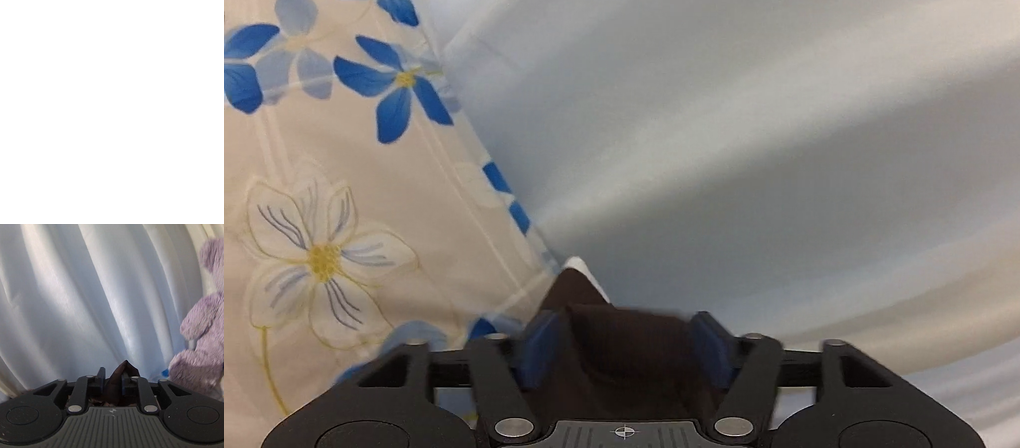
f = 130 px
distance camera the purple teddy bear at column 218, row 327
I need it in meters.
0.199
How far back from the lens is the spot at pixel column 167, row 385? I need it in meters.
0.076
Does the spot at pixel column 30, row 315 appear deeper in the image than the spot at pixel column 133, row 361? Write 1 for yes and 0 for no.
0
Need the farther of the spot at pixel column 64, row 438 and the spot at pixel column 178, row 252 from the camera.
spot at pixel column 178, row 252
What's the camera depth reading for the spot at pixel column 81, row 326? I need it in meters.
0.274
